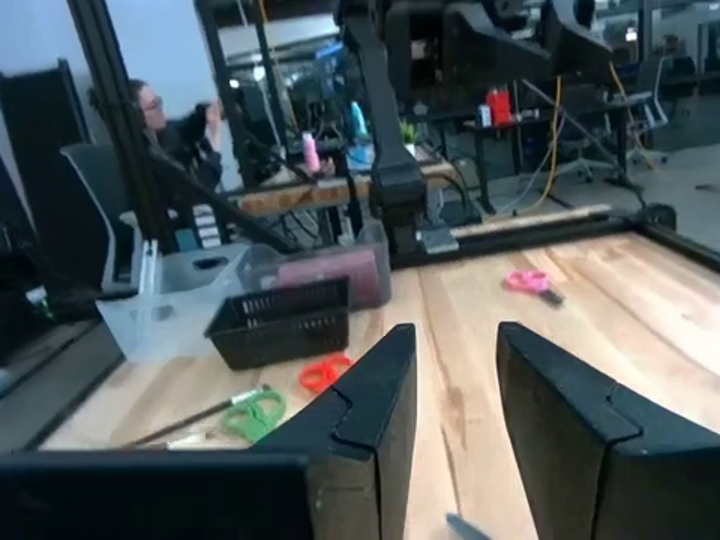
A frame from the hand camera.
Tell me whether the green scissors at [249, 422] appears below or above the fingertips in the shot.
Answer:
below
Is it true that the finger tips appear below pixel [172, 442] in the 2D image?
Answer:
no
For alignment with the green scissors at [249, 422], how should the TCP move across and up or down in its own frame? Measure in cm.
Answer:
15.9 centimetres to the left, then 22.0 centimetres down
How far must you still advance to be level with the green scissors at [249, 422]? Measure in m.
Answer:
0.252 metres
